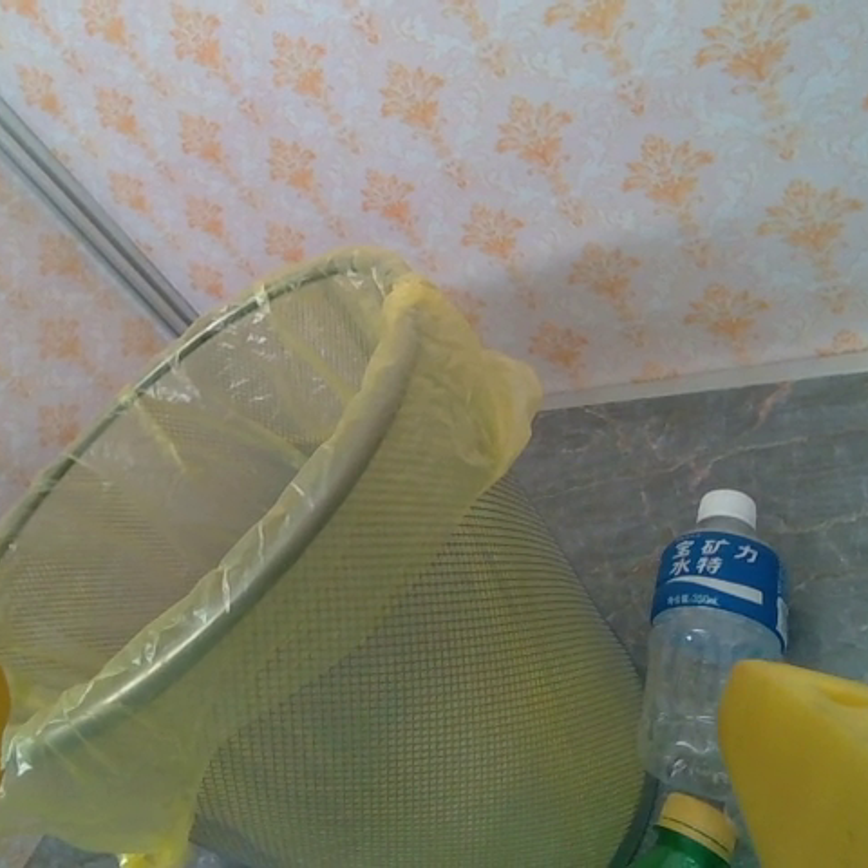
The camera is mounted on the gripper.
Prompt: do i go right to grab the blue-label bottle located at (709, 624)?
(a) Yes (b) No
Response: a

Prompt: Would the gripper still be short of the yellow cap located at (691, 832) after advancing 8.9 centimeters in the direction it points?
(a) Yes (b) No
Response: a

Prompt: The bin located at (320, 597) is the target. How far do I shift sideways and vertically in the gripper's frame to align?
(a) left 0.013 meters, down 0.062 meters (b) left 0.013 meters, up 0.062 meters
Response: a

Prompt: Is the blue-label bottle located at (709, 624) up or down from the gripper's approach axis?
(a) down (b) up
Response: a

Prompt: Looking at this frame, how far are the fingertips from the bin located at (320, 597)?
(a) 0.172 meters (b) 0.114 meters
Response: b

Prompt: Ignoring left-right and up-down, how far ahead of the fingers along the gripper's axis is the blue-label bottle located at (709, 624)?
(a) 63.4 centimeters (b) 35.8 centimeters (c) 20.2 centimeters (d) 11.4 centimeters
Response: c

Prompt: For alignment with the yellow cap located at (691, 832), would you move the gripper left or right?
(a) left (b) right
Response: b

